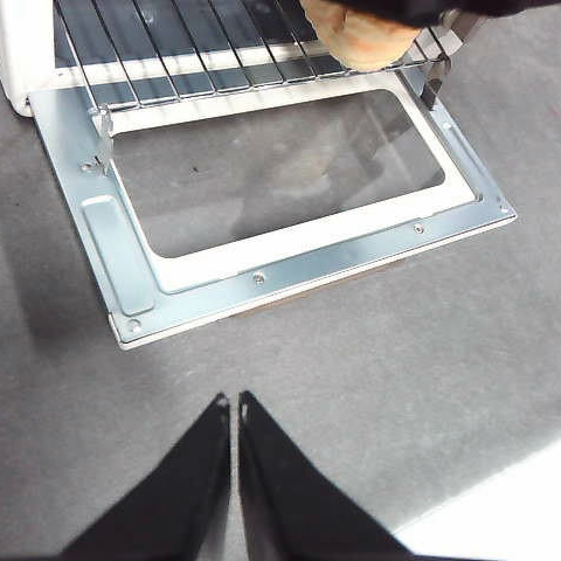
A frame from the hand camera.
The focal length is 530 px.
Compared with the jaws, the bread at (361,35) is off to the right.
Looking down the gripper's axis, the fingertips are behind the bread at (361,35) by 8.3 inches.
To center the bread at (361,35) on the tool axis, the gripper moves 2.8 inches right and 3.8 inches up.
